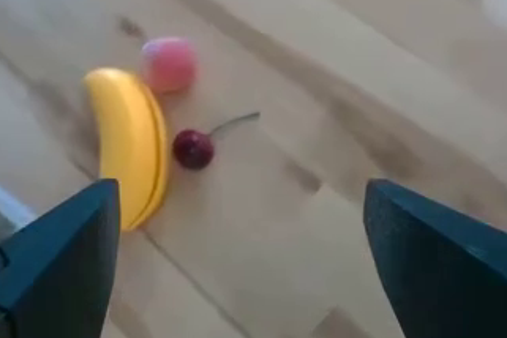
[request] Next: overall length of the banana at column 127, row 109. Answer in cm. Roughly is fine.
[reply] 8 cm
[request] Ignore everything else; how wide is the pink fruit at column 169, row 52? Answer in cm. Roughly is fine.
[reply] 3 cm
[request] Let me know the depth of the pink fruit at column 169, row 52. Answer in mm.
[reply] 294 mm
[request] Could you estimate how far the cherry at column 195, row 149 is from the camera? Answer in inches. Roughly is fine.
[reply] 11 in
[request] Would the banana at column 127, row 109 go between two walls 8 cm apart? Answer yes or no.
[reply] yes
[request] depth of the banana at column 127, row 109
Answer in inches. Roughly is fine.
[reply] 11 in
